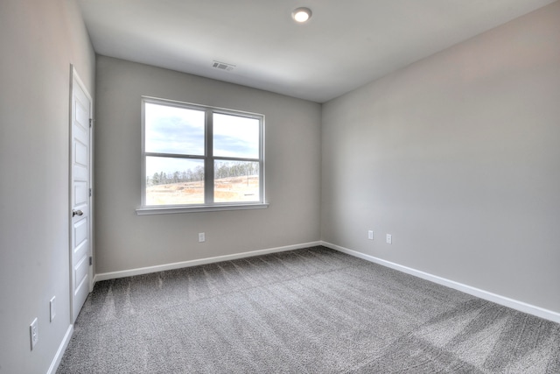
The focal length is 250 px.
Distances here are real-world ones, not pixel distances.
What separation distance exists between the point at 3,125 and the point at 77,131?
1310mm

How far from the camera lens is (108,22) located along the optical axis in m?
2.39

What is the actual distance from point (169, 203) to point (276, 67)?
7.59 ft

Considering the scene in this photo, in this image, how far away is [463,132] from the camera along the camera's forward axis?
2.71m

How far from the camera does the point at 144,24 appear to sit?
7.93ft

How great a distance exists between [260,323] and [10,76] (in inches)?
85.8

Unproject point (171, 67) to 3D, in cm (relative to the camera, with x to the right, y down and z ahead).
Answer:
(-141, -157, 328)

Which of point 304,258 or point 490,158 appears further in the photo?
point 304,258

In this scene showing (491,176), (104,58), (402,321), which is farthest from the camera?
(104,58)

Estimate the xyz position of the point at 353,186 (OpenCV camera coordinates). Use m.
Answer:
(1.18, -0.01, 4.07)

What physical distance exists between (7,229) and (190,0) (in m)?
2.06

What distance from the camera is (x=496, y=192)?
2.47 m

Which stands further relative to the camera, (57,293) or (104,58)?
(104,58)

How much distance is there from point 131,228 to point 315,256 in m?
2.64

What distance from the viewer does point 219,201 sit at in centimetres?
376

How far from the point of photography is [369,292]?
8.93ft

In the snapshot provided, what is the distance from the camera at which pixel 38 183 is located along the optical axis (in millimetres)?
1415

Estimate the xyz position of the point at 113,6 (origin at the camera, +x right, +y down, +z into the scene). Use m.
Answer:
(-1.45, -1.57, 2.19)

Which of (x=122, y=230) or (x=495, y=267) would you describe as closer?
(x=495, y=267)

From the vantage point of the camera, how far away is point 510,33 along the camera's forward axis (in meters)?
2.37

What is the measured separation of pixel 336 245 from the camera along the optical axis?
439cm

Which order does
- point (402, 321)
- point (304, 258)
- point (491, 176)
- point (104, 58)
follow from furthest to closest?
point (304, 258)
point (104, 58)
point (491, 176)
point (402, 321)

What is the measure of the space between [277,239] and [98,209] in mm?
2543
